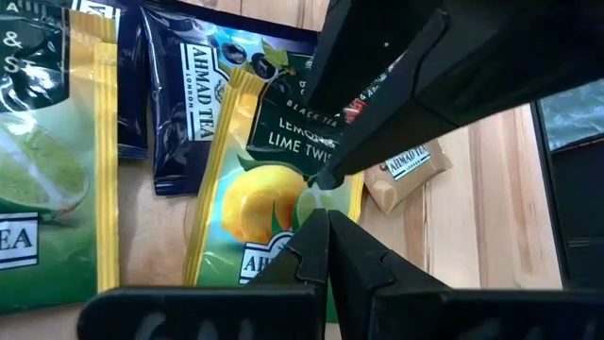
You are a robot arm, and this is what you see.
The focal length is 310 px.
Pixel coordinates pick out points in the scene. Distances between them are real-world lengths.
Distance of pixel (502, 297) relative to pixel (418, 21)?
9.0 cm

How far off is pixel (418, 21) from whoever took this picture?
9.7 cm

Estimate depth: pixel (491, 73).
6.5 cm

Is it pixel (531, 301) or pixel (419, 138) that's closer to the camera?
pixel (531, 301)

